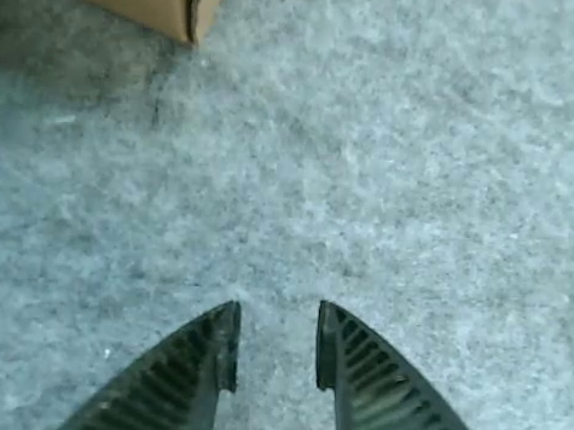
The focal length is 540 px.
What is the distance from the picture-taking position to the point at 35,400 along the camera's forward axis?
0.12 metres

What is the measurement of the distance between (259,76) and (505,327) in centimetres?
9.1

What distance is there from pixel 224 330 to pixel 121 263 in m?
0.04

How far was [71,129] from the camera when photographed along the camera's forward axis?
0.13 meters

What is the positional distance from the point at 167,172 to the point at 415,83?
0.07m

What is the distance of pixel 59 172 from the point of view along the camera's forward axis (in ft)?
0.43

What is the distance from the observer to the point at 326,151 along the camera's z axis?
0.460ft

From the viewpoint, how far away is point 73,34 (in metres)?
0.14

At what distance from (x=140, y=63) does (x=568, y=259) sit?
0.12 meters

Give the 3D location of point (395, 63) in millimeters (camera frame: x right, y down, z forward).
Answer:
(29, -40, 145)

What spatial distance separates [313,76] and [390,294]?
0.06 metres

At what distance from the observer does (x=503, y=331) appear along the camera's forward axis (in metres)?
0.14

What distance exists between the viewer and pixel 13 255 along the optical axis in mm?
127

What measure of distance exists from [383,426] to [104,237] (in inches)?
3.09

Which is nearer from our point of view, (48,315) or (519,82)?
(48,315)

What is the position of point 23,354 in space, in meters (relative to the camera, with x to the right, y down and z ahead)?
(-0.060, 0.032, 0.125)

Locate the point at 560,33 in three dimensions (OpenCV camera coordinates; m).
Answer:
(0.077, -0.051, 0.153)

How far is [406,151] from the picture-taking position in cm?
14.3

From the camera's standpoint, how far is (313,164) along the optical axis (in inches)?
5.48

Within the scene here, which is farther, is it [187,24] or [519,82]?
[519,82]
